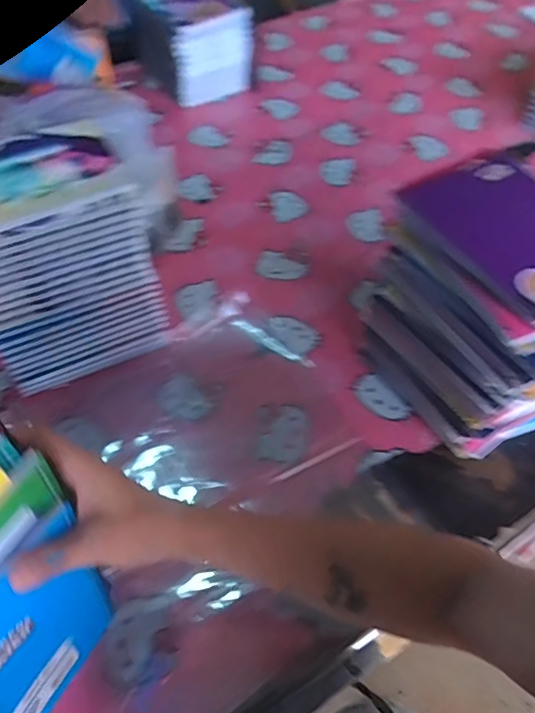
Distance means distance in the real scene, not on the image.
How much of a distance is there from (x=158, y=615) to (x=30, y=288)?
38.3 centimetres

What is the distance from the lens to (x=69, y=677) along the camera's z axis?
1.324 ft

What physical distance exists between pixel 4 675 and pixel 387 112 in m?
1.068

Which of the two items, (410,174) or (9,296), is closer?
(9,296)

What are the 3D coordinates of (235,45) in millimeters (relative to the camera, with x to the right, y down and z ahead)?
(-63, -603, 1073)

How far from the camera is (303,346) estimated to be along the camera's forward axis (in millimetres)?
744

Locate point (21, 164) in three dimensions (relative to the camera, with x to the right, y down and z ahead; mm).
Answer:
(-264, -205, 575)

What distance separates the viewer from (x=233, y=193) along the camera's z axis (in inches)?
37.57

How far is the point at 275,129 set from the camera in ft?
3.582

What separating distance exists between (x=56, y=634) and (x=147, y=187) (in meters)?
0.630

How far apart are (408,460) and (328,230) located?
0.428 meters

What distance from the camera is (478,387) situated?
55.7cm

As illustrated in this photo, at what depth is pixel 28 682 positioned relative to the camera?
35.6 centimetres

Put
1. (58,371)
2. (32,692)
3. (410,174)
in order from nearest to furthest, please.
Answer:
(32,692), (58,371), (410,174)

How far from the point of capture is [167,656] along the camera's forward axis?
1.675 feet

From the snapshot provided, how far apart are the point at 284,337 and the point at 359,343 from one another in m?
0.105

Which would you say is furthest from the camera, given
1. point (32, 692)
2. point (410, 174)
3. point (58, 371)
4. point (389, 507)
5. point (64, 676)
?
point (410, 174)

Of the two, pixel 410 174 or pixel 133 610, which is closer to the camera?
pixel 133 610

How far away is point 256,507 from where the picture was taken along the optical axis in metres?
0.615

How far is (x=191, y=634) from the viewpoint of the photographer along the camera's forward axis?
55.7cm

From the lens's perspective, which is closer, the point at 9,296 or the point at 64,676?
the point at 64,676

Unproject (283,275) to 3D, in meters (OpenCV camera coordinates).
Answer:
(0.024, -0.123, 0.824)

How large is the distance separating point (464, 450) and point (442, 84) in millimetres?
906
